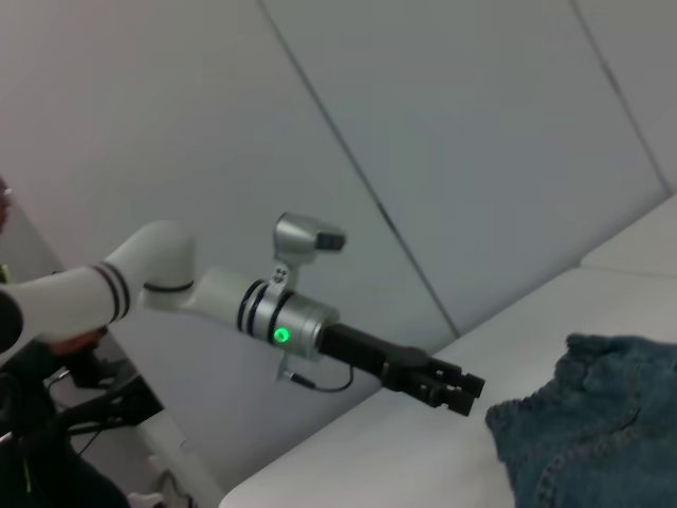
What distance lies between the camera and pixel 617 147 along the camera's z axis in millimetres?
967

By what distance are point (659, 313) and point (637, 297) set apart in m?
0.066

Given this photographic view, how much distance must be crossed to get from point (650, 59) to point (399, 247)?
462mm

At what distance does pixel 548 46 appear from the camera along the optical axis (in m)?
0.923

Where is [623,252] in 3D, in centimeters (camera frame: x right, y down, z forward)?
(39.4, -0.5, 91.6)

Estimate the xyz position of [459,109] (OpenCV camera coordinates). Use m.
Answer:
(0.163, -0.208, 0.916)

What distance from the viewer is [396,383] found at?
0.602 metres

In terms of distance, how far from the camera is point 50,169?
831mm

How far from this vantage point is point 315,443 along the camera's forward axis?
891mm

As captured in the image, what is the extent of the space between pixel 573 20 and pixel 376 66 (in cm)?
29.6

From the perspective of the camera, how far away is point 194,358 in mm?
894

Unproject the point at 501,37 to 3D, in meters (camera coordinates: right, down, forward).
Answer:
(0.220, -0.307, 0.910)

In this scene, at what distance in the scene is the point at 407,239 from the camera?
929 mm

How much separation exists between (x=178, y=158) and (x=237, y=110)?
101mm

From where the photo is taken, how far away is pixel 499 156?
93.6 centimetres

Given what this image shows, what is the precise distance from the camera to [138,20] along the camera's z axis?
823 millimetres

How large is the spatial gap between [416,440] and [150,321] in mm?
392

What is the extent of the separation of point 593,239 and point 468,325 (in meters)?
0.234
